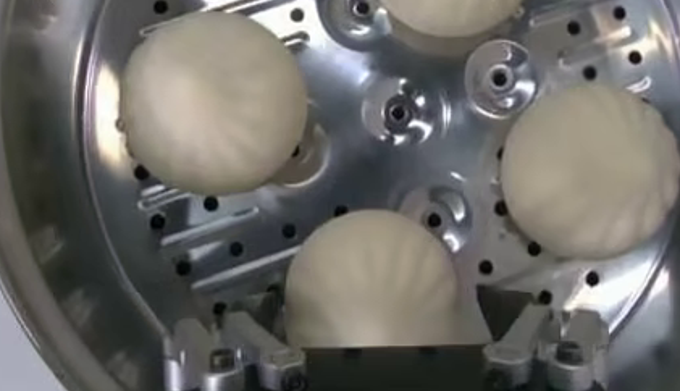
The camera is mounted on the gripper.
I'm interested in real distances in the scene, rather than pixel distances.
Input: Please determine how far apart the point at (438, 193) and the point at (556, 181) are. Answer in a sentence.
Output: Measured in 3D, the distance from the point at (438, 193) to the point at (556, 181) is 55 mm.
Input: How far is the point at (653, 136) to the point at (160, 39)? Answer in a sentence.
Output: Measured in 3D, the distance from the point at (653, 136) to the point at (160, 39) is 190 mm.
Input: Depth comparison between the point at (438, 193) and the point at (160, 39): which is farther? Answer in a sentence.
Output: Checking the point at (438, 193) against the point at (160, 39), the farther from the camera turns out to be the point at (438, 193).
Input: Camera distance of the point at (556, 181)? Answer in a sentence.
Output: Seen from the camera, the point at (556, 181) lies at a depth of 201 mm.
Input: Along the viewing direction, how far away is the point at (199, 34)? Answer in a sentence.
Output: From the lens, the point at (199, 34) is about 200 mm away.
